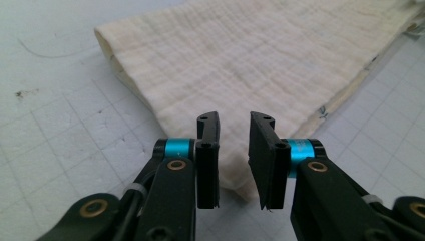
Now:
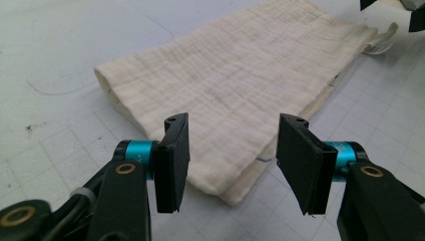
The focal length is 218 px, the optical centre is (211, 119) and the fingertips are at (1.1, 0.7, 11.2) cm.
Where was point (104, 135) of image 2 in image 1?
[105, 108]
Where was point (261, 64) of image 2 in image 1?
[287, 39]
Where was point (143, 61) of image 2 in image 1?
[153, 25]
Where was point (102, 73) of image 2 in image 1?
[104, 36]
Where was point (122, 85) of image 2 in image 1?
[126, 51]
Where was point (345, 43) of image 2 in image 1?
[386, 20]
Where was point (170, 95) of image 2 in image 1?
[183, 68]
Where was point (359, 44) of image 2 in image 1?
[403, 22]
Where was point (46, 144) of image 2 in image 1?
[39, 114]
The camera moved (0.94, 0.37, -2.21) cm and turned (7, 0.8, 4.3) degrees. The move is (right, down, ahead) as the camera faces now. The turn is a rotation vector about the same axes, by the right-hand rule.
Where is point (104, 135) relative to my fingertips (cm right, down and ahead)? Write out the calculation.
In image 1: (105, 108)
Lens distortion: small
With the camera's turn undone = (105, 108) rotated by (-7, -0.8, -4.3) degrees = (101, 143)
Parallax in y = 143 - 135 = 8 px, too small to triangulate
Depth ≈ 15.5 cm
Right of the camera = (x - centre x) · depth / focal length = (104 - 211) · 15.5 / 218 = -7.6 cm
Down from the camera = (y - centre y) · depth / focal length = (135 - 119) · 15.5 / 218 = 1.1 cm
From the fingertips = (right, down, depth) - fingertips = (-7.6, 1.1, 15.5) - (1.1, 0.7, 11.2) = (-8.7, 0.4, 4.3) cm
Is that point where the fingertips would close? no
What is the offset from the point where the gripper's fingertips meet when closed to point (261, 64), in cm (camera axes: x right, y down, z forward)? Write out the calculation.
In image 1: (287, 39)
Lens distortion: small
With the camera's turn undone = (287, 39) rotated by (-7, -0.8, -4.3) degrees = (276, 63)
Parallax in x = 276 - 261 = 15 px
Pixels from centre = 276 - 211 = 65 px
Depth = (focal length · move right - pixels from centre · move ahead) / parallax = (218 · 0.94 - 65 · (-2.21)) / 15 = (204.92 - (-143.65)) / 15 = 348.57 / 15 = 23.2 cm
Right of the camera = (x - centre x) · depth / focal length = (261 - 211) · 23.2 / 218 = 5.3 cm
Down from the camera = (y - centre y) · depth / focal length = (64 - 119) · 23.2 / 218 = -5.9 cm
From the fingertips = (right, down, depth) - fingertips = (5.3, -5.9, 23.2) - (1.1, 0.7, 11.2) = (4.2, -6.6, 12.0) cm
Is that point where the fingertips would close? no
